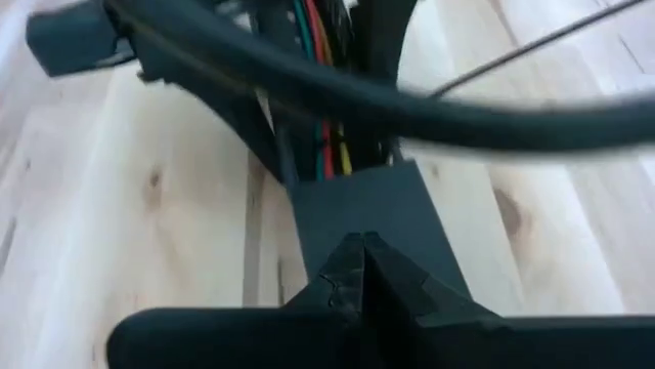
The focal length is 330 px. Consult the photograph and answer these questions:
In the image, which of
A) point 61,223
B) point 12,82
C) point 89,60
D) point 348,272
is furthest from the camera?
point 12,82

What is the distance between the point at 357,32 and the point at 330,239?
0.285ft

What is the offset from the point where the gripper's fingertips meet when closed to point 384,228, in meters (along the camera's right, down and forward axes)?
(0.009, -0.004, 0.010)

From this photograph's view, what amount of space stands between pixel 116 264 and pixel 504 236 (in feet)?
0.628

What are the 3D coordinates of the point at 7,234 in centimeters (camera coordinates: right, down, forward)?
(-16.1, 2.4, 16.4)

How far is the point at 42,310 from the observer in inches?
5.86

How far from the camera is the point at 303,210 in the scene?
0.399ft

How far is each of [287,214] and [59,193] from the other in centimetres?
12.1

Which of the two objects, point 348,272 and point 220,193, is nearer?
point 348,272

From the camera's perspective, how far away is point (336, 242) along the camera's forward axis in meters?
0.116

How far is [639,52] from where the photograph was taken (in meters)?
0.212

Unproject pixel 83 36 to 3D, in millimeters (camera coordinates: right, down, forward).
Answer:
(-91, -55, 121)

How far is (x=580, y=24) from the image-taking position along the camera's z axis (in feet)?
0.718

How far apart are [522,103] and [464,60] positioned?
1.82 inches

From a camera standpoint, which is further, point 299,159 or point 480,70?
point 480,70

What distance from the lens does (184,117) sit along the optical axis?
0.631 ft

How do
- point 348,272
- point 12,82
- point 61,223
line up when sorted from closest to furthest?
1. point 348,272
2. point 61,223
3. point 12,82

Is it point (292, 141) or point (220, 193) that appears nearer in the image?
point (292, 141)

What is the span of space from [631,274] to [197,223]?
0.214 metres

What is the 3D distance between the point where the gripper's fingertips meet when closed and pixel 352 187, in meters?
0.027

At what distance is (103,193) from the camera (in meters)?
0.173

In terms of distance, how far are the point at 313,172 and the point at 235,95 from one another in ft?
0.167

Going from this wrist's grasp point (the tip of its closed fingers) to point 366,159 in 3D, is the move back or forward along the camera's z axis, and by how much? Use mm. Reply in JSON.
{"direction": "forward", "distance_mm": 29}

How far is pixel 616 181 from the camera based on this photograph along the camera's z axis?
0.180 meters

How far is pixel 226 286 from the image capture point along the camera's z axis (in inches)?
6.01

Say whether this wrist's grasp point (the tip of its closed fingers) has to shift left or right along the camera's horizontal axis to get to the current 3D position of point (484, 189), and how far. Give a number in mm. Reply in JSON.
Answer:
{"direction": "right", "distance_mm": 73}

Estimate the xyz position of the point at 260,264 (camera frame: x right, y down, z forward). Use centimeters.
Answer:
(-3.3, 3.7, 15.7)
